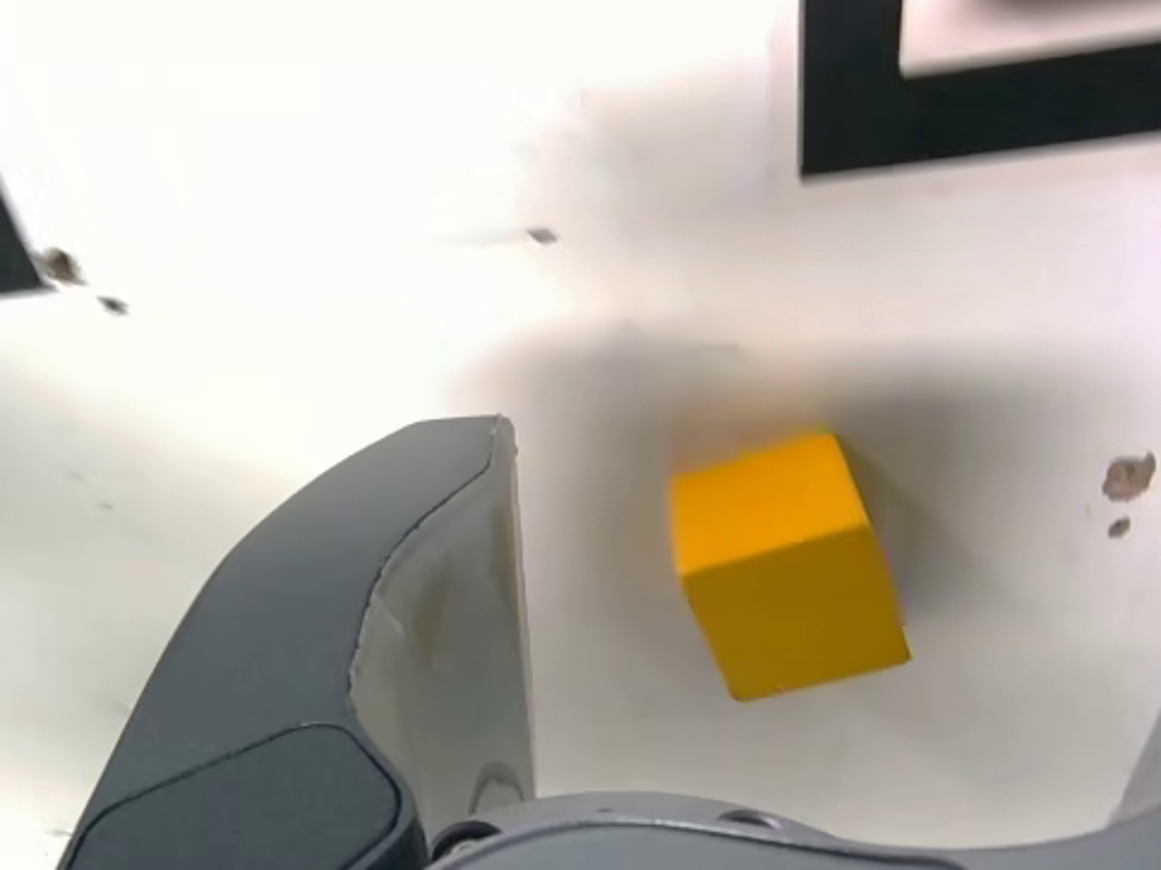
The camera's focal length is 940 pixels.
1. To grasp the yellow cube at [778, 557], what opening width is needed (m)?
0.039m
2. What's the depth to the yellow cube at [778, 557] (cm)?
19.1cm
